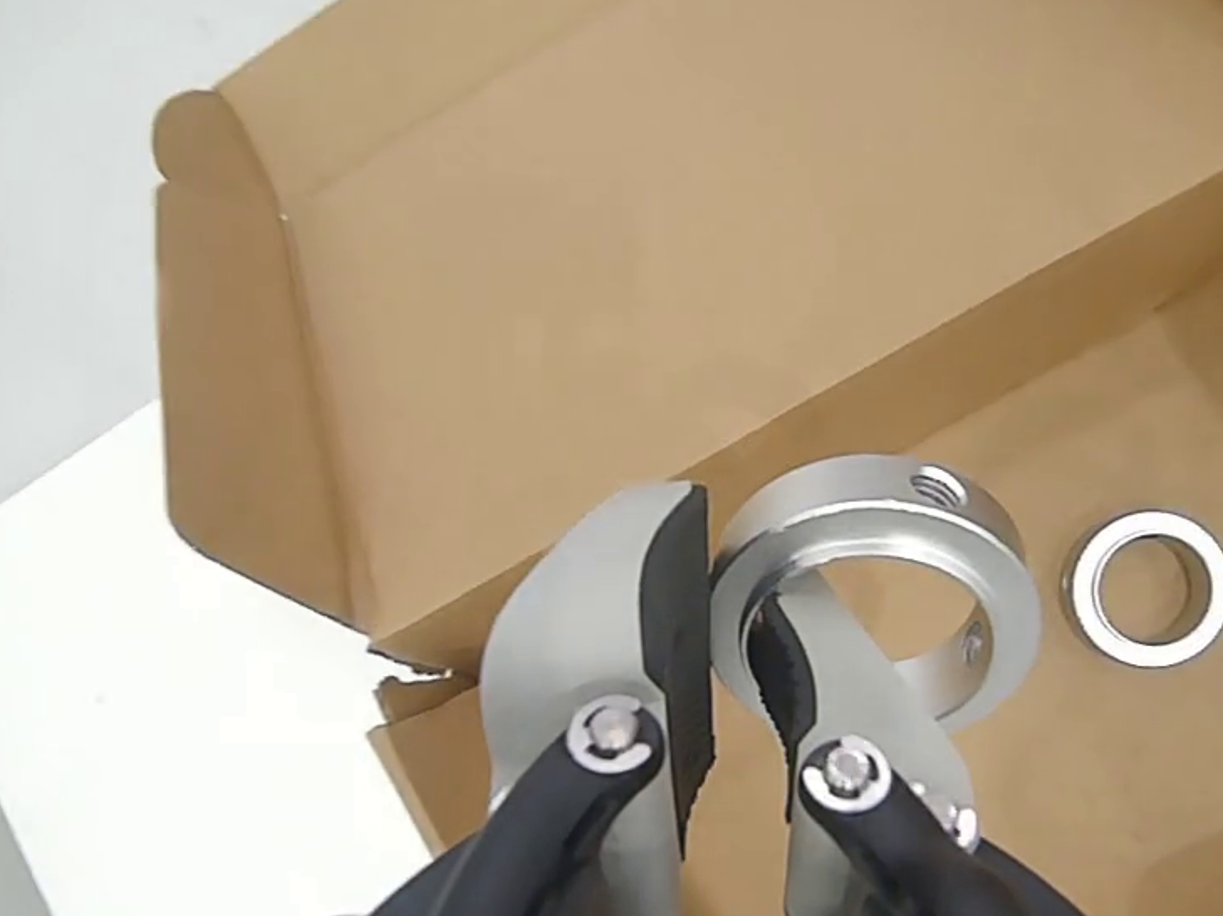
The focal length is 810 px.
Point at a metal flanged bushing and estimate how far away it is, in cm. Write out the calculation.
Position in the image: (1207, 571)
Edges: (1084, 637), (1217, 542)
Apparent size = sqrt((1217 - 1084)^2 + (637 - 542)^2) = 163 px
True size ≈ 5.1 cm
Depth = focal length * true size / apparent size = 810 * 5.1 / 163 = 25.3 cm
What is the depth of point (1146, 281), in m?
0.240
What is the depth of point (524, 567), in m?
0.226
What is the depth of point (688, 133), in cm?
26.5
